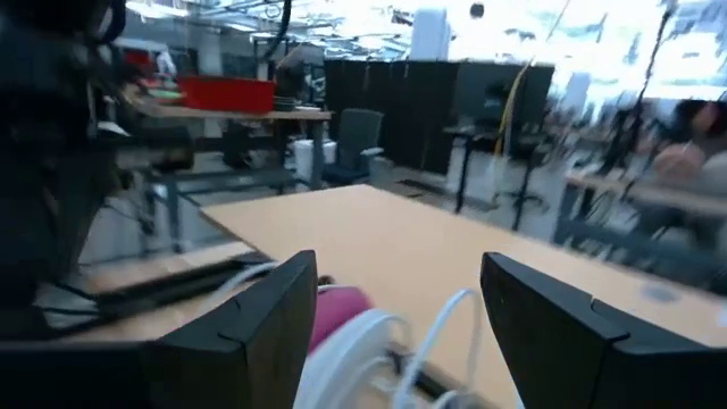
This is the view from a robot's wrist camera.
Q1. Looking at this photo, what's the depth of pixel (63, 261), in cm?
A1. Approx. 24.7 cm.

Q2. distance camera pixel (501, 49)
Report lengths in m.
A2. Approx. 4.434 m.

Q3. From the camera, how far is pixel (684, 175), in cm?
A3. Approx. 188.1 cm.

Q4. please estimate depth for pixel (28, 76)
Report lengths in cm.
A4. Approx. 21.7 cm.

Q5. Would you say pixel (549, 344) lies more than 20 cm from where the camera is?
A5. No.

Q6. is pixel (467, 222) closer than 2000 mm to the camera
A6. Yes.

